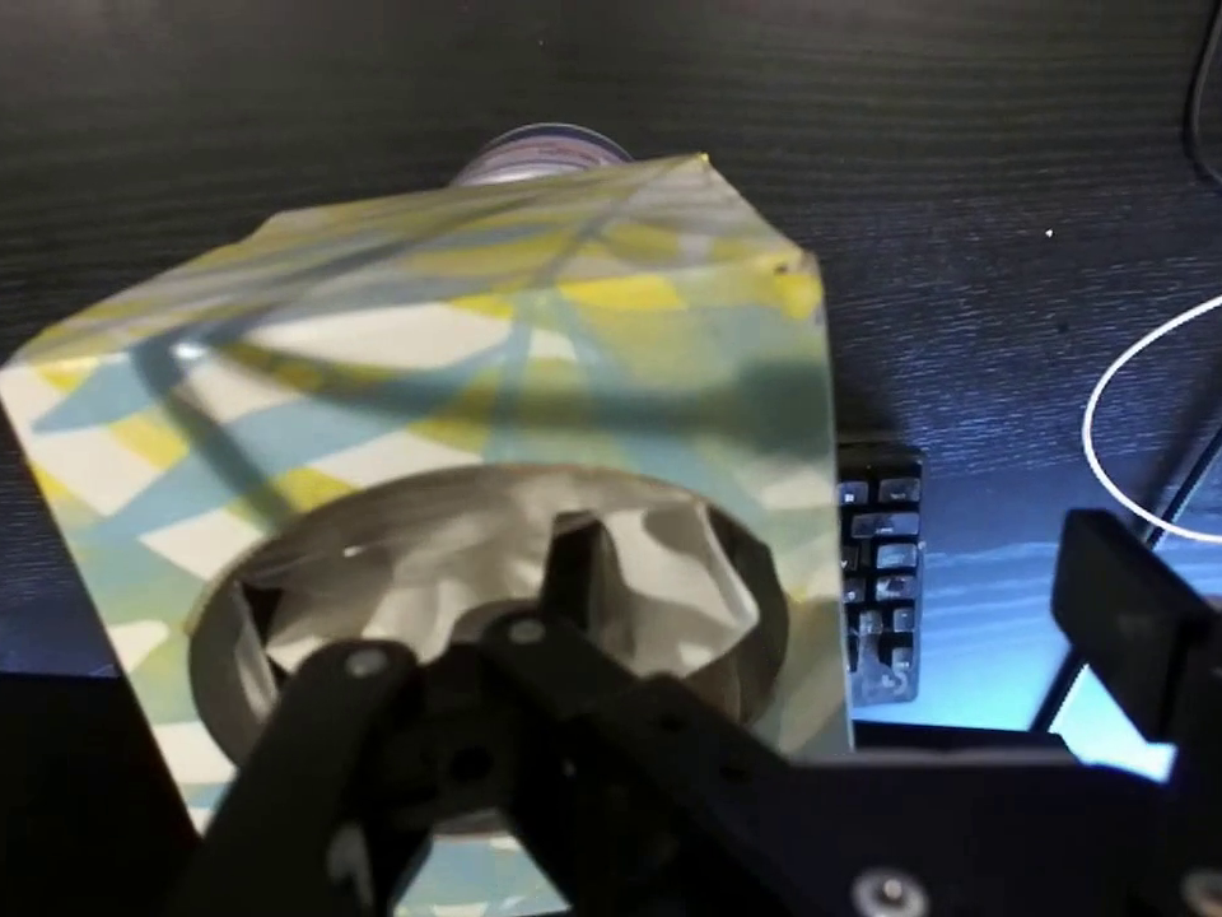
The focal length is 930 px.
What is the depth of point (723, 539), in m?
0.15
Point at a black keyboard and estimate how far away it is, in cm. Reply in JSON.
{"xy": [881, 469], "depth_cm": 49.6}
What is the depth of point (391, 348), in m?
0.12
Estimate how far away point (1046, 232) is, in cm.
47.9
